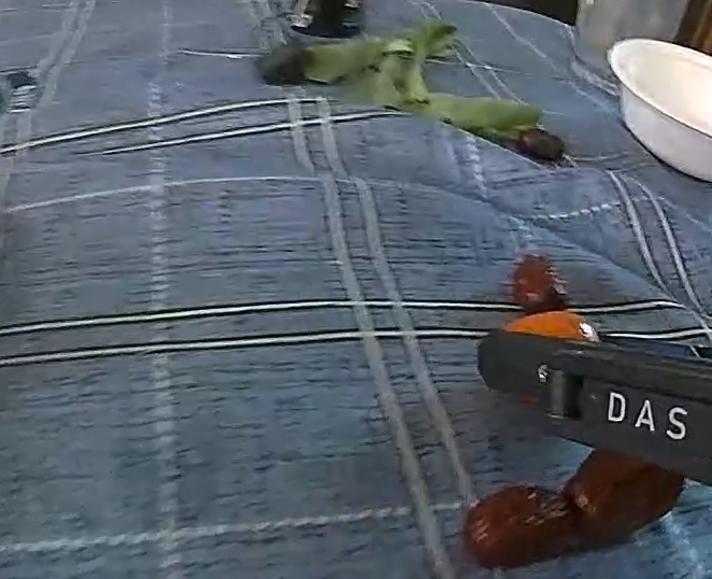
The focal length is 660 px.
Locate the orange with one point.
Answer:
[549,327]

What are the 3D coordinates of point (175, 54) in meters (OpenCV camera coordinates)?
(-0.120, -0.167, 0.426)

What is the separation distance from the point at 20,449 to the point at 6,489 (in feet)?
0.047

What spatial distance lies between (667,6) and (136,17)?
42.6 cm

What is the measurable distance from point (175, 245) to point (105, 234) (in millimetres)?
30

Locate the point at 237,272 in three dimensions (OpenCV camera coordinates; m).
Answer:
(-0.044, -0.007, 0.245)

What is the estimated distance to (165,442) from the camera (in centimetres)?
18.1

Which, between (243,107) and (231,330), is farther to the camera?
(243,107)

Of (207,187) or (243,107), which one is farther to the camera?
(243,107)

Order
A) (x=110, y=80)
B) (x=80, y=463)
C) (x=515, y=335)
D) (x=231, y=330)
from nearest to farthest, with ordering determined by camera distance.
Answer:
1. (x=80, y=463)
2. (x=515, y=335)
3. (x=231, y=330)
4. (x=110, y=80)

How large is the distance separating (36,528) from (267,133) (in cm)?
22.6

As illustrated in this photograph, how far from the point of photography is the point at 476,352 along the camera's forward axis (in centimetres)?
20.9

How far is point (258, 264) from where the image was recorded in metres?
0.250

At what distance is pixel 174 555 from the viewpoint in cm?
15.3

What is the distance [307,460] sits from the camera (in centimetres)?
18.3

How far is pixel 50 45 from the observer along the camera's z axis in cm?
43.5

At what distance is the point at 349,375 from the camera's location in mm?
213

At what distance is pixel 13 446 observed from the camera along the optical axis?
171 mm
